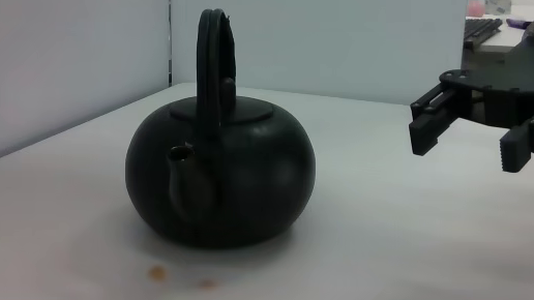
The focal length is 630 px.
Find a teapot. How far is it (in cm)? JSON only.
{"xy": [219, 165], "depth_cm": 37.7}
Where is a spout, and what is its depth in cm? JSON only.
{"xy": [193, 190], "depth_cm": 34.4}
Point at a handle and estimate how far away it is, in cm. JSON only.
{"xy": [215, 46], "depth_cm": 38.6}
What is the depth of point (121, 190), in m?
0.523
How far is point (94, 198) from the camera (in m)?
0.510
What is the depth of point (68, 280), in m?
0.385
